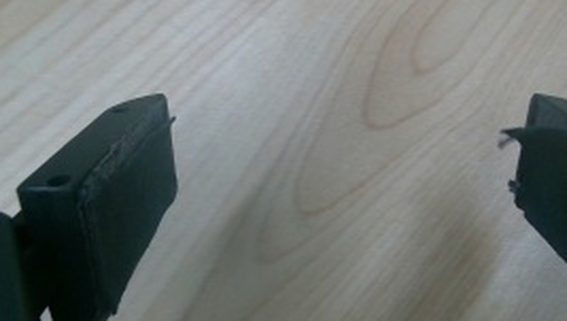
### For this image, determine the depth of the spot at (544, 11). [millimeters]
About 129 mm

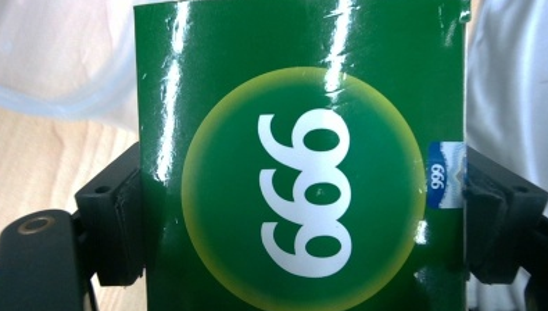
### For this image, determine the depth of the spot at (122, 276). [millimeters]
About 74 mm

